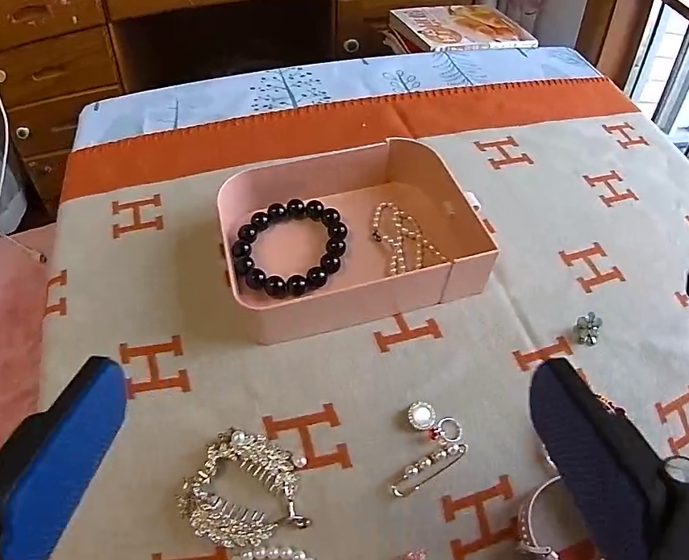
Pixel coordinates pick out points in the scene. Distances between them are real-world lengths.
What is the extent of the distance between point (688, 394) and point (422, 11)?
844 mm

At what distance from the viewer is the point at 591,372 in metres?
0.324

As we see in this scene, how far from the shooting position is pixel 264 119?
48.0cm

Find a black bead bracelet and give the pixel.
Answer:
(291,248)

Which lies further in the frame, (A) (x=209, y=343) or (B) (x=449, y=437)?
(A) (x=209, y=343)

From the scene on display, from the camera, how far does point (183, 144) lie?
17.96 inches

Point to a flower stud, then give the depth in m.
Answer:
[588, 328], 0.333 m

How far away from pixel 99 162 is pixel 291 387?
0.302 meters

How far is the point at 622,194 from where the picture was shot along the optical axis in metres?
0.432

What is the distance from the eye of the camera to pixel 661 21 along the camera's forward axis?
2.561ft

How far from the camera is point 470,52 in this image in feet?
1.910

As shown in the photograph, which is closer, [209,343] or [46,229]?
[209,343]

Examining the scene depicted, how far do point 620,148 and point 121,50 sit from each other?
3.319 feet

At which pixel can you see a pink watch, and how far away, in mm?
(540, 524), 264 mm

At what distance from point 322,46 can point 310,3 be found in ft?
0.493

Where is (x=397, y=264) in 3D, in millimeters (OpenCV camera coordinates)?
(40, -12, 377)

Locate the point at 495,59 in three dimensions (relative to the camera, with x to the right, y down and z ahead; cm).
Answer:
(19.9, -28.0, 57.5)

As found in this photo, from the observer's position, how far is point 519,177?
44.0 centimetres

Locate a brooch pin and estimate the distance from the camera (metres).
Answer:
(428, 468), 0.288 metres

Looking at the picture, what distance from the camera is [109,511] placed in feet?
0.853

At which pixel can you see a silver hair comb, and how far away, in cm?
[237, 488], 27.7 cm

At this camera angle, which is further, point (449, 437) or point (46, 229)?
point (46, 229)

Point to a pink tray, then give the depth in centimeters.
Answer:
[455,278], 33.6 centimeters
